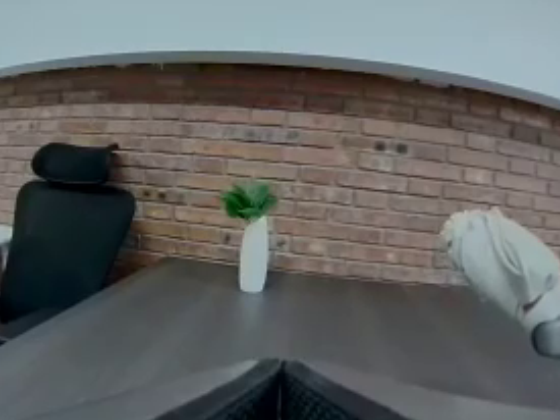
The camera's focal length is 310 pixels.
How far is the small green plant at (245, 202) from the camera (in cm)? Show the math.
Real size ≈ 13.6 cm
Edges: (222, 202), (275, 202)
Size in pixels = 275 − 222 = 53 px
Depth = focal length × real size / size in pixels = 310 × 13.6 / 53 = 79.5 cm
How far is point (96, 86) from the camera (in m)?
1.038
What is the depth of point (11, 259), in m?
0.886
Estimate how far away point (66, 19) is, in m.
0.888
